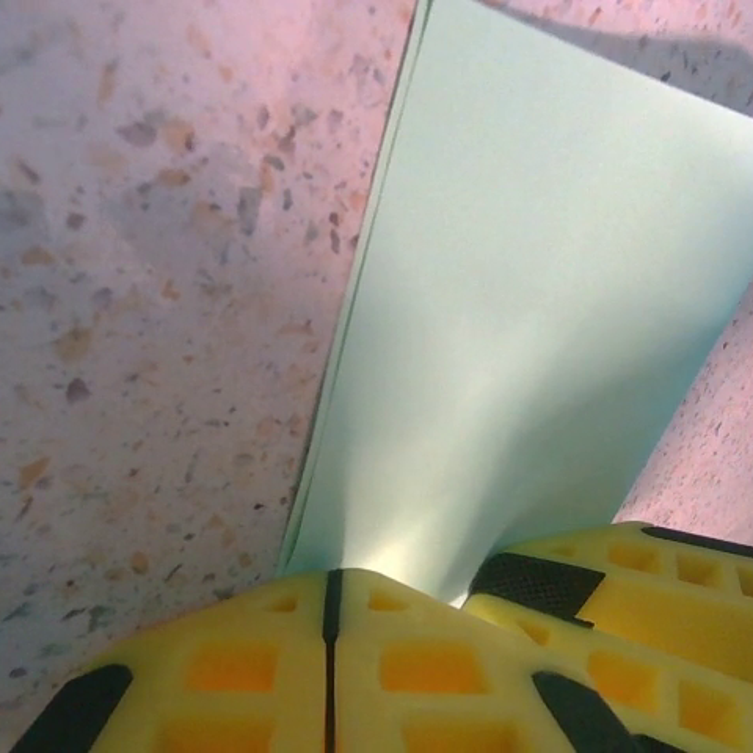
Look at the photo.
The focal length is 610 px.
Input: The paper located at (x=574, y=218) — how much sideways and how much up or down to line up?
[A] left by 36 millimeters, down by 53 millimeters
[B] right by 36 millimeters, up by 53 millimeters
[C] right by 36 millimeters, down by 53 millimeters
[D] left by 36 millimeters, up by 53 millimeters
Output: [B]
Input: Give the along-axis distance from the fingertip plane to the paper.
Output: 23 millimeters
